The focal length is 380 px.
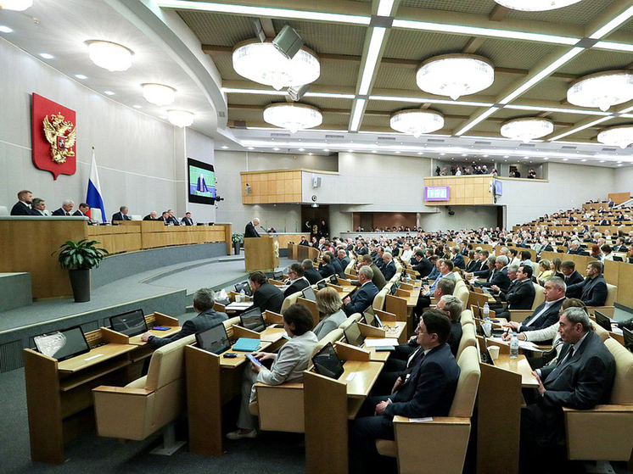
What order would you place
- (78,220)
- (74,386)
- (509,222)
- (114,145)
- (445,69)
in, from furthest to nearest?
1. (509,222)
2. (114,145)
3. (445,69)
4. (78,220)
5. (74,386)

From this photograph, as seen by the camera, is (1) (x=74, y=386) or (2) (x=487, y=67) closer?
(1) (x=74, y=386)

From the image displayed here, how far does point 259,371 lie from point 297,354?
1.29ft

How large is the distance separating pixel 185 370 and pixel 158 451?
631mm

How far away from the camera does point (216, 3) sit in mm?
6207

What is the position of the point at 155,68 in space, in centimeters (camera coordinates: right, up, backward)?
(-353, 371, -836)

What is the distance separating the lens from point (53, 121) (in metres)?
8.51

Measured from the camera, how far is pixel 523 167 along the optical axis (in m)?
25.8

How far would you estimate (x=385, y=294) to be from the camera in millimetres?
4996

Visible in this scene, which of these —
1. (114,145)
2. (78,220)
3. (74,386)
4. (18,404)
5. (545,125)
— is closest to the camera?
(74,386)

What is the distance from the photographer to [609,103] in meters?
9.55

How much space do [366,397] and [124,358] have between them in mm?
2383

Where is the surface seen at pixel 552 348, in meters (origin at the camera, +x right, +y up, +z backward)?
(2.04, -0.97, -3.29)

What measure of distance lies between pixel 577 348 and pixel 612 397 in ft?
1.10

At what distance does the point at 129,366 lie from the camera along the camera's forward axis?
12.3 feet

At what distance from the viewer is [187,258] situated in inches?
458

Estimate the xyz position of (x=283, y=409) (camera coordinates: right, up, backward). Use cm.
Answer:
(-24, -125, -274)

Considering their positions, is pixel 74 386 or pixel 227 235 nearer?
pixel 74 386

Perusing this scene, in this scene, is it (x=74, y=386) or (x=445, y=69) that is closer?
(x=74, y=386)

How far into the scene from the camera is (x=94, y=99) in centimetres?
1031

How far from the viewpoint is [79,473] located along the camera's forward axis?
2.66 m

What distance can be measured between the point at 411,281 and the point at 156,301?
4651mm

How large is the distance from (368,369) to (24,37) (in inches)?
338
